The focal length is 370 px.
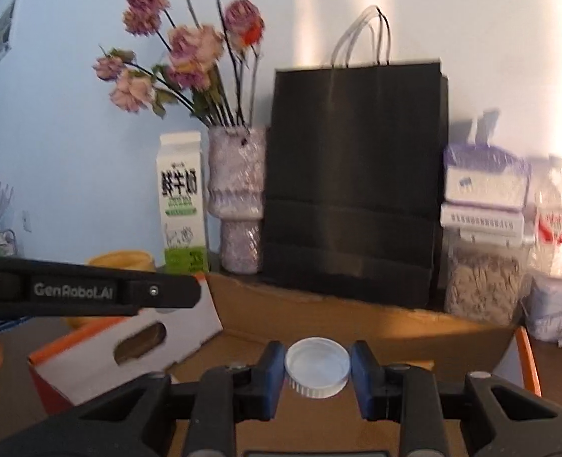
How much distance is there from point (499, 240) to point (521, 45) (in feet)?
1.029

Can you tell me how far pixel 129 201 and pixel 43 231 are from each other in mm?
668

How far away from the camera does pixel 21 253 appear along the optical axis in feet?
4.858

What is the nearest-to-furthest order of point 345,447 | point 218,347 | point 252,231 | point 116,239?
point 345,447, point 218,347, point 252,231, point 116,239

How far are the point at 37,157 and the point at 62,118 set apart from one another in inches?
11.03

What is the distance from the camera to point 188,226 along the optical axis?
23.38 inches

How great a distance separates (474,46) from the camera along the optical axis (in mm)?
461

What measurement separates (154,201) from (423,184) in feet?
2.144

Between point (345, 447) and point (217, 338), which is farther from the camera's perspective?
point (217, 338)

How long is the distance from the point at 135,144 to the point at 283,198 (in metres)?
0.524

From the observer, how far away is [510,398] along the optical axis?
2.72 inches

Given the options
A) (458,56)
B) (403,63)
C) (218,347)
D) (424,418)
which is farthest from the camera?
(458,56)

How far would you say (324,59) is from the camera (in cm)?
59.1

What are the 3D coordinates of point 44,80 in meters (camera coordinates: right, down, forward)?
(-0.915, -0.580, 1.135)

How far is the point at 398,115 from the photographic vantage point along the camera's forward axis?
442mm

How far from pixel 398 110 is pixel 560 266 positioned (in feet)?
1.031

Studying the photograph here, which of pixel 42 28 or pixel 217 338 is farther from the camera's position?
pixel 42 28

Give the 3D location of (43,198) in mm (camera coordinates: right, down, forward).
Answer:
(-925, -137, 1234)

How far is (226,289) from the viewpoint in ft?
1.303

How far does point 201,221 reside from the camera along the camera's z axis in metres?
0.595

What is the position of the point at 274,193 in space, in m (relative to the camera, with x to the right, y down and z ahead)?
(-0.011, -0.053, 0.561)

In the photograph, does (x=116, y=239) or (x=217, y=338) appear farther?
(x=116, y=239)

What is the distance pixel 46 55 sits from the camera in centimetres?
111.4
